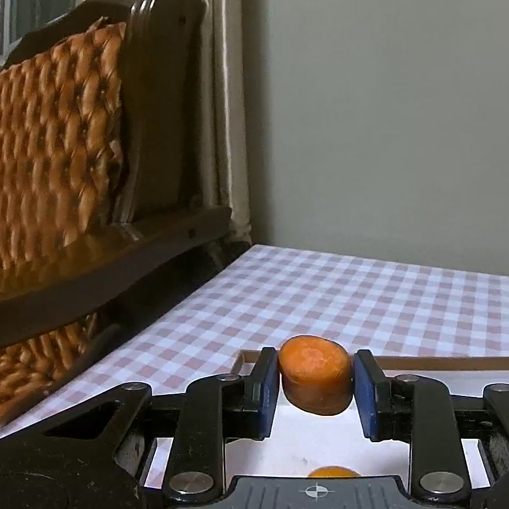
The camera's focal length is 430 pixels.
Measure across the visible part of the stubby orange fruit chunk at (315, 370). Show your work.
Real span ≈ 2.7 cm
Endpoints: (315, 336), (315, 414)
Apparent span = 414 − 336 = 78 px
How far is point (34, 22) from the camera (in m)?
0.95
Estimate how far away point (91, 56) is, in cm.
48.8
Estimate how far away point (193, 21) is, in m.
0.52
